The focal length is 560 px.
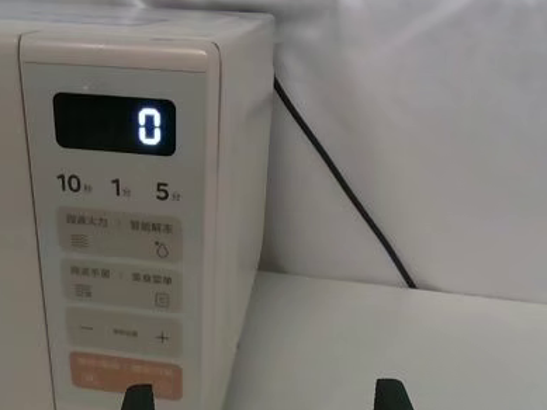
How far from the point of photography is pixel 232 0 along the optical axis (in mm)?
474

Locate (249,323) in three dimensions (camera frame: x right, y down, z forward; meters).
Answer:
(-0.021, 0.105, 0.488)

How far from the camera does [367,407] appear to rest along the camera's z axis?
40.1 centimetres

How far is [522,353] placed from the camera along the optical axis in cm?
47.8

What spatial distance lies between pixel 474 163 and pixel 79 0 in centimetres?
38.4

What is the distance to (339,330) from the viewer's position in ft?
1.608

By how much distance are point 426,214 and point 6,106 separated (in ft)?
1.337

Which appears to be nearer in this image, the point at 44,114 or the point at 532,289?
the point at 44,114

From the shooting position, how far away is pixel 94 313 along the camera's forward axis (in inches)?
10.34

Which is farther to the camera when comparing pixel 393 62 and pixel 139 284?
pixel 393 62

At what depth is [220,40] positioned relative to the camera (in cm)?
23.3

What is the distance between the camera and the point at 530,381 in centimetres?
44.5

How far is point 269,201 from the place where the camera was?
55.6cm

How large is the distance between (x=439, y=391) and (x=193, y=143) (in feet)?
0.991

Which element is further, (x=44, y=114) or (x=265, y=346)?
(x=265, y=346)

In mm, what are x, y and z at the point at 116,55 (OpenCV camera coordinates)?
(-63, -60, 218)

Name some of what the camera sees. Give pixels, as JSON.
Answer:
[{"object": "black power cable", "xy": [353, 197]}]

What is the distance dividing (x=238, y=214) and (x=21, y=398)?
158mm
